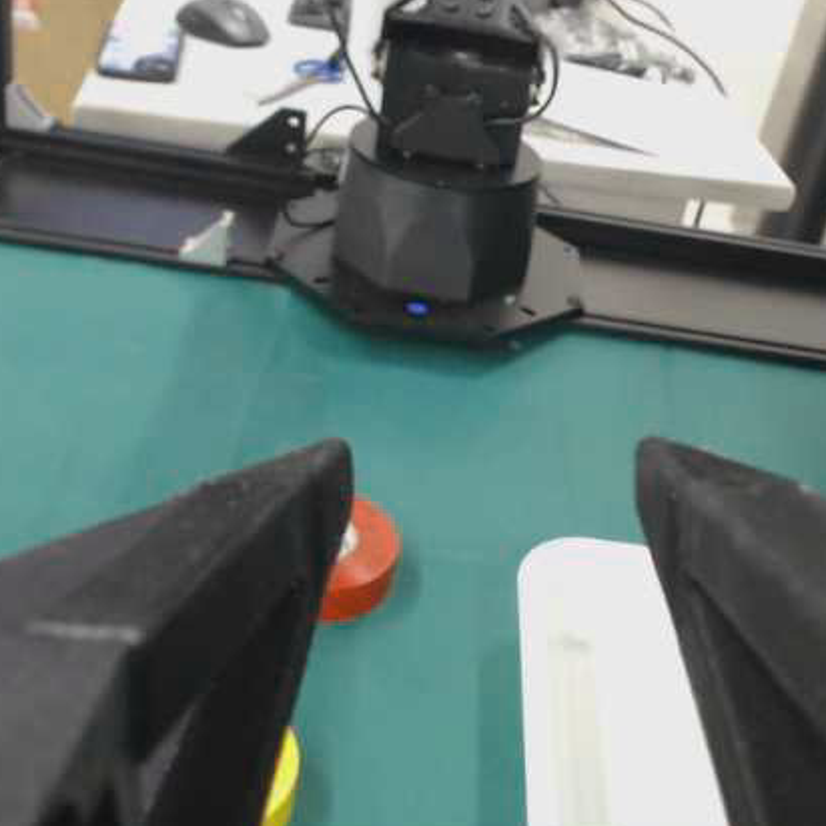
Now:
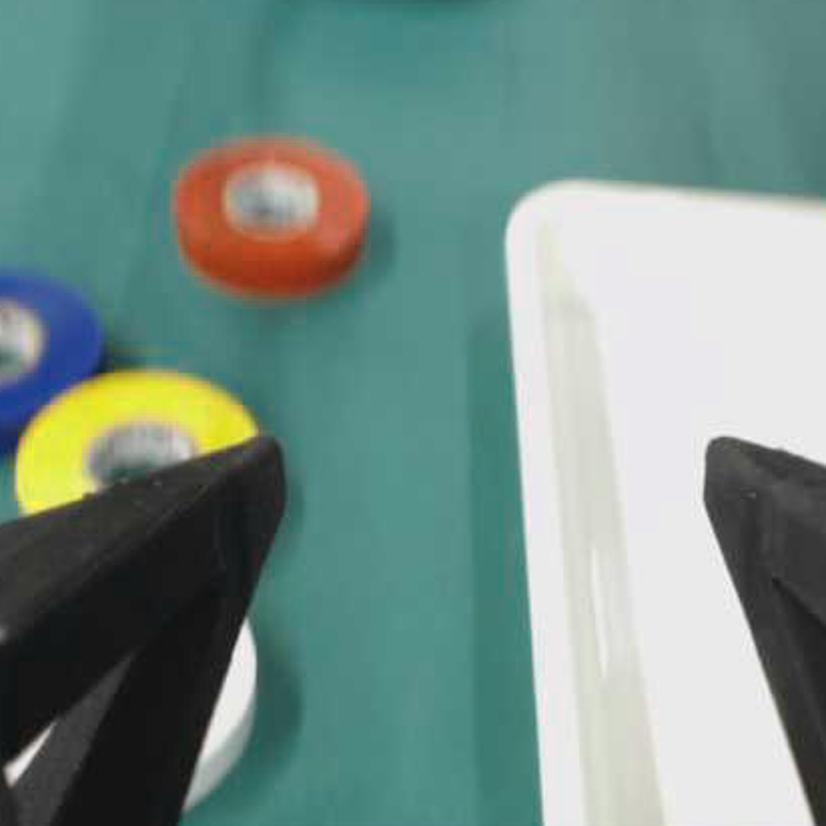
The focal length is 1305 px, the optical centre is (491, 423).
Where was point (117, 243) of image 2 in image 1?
hidden
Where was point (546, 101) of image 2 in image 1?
[554, 460]
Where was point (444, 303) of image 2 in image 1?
[460, 633]
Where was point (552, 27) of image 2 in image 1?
[560, 396]
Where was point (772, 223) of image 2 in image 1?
hidden
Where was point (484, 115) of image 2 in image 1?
[500, 470]
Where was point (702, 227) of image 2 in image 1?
hidden
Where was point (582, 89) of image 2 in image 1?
[585, 451]
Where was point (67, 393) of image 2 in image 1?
hidden
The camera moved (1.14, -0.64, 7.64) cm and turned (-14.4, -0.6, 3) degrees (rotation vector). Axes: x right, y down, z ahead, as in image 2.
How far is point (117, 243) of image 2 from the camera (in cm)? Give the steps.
In image 1: hidden, so can't triangulate
Depth ≈ 50.1 cm
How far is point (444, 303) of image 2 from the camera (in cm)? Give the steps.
In image 1: (460, 633)
Lens distortion: small
With the camera's turn undone = (460, 633) rotated by (14.4, 0.6, -3) degrees = (476, 304)
Parallax in x = 476 − 444 = 32 px
Pixels from centre = 476 − 491 = -15 px
Depth = (focal length × move right − pixels from centre × move ahead) / parallax = (1305 × 1.14 − (-15) × 7.64) / 32 = (1487.7 − (-114.6)) / 32 = 1602.3 / 32 = 50.1 cm
